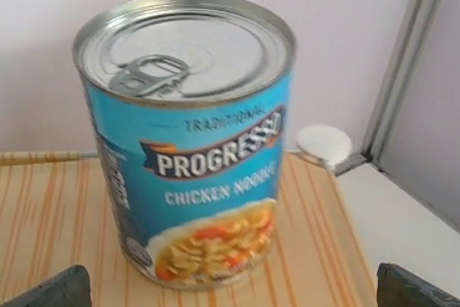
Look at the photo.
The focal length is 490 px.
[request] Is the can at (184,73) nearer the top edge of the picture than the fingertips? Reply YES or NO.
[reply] YES.
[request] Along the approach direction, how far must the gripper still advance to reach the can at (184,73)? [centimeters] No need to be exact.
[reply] About 7 cm.
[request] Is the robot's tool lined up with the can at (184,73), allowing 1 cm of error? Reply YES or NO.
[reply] NO.
